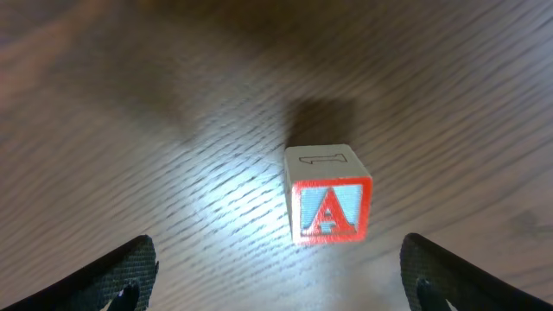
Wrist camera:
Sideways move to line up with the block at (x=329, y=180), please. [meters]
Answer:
Right 0.020 meters.
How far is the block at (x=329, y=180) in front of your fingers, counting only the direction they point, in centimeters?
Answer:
Approximately 1.5 centimeters.
